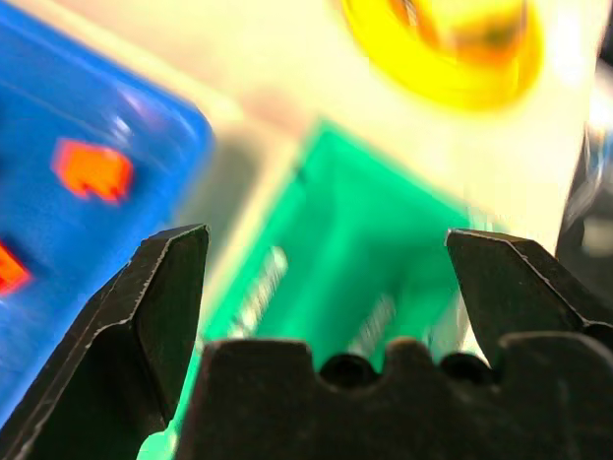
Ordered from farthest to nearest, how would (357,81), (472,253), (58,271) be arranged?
(357,81), (58,271), (472,253)

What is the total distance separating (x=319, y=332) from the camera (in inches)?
8.83

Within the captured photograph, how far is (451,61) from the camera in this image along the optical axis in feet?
0.99

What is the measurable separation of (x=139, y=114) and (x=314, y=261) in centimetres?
13.1

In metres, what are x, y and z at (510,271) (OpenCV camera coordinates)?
(0.040, 0.008, 0.076)

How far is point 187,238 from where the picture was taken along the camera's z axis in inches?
3.28

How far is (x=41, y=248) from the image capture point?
0.654 ft

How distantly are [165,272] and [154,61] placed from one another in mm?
224

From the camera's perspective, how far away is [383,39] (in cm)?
29.9

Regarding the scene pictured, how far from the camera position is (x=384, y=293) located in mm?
241

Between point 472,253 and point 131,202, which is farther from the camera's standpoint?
point 131,202

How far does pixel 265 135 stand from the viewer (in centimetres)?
25.7

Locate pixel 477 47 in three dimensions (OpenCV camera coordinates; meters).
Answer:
(0.139, -0.148, 0.314)

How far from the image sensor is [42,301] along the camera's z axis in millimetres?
194

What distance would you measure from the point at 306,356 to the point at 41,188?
21.4 centimetres

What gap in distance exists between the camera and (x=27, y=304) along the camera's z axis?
0.19m

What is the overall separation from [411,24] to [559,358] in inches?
12.09

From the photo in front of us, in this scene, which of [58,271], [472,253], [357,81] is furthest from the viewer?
[357,81]

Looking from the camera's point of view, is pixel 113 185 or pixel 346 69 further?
pixel 346 69

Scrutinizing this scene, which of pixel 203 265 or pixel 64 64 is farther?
pixel 64 64

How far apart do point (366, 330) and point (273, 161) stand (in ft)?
0.40

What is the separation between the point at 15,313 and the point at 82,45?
0.470ft

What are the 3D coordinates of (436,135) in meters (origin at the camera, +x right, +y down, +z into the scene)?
(0.103, -0.075, 0.307)
